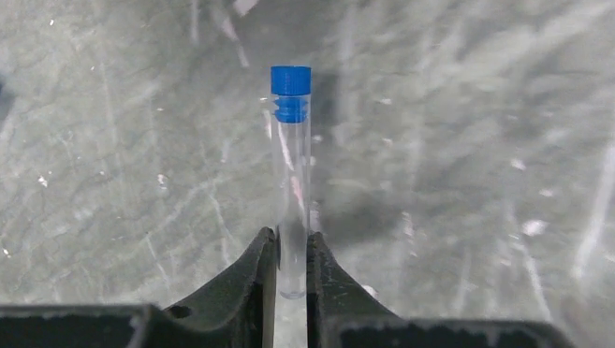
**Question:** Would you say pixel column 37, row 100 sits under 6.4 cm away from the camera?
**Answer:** nope

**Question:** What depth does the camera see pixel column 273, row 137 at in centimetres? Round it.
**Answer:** 15 cm

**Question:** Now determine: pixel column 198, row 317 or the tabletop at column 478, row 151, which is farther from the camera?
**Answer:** the tabletop at column 478, row 151

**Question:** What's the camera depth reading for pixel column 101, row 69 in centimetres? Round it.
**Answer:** 15 cm

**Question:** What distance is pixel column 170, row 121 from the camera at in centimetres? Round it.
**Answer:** 15 cm

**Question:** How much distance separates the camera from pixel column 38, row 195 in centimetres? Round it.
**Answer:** 16 cm

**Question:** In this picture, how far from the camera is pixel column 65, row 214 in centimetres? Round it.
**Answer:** 16 cm

